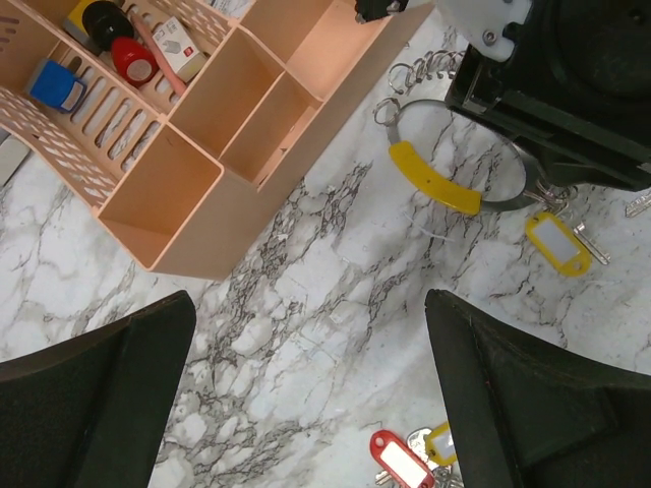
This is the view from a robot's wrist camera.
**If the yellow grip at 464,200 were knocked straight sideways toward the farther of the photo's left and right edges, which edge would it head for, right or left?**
left

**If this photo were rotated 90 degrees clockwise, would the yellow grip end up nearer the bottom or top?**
bottom

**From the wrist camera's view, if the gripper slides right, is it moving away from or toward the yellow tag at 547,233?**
toward

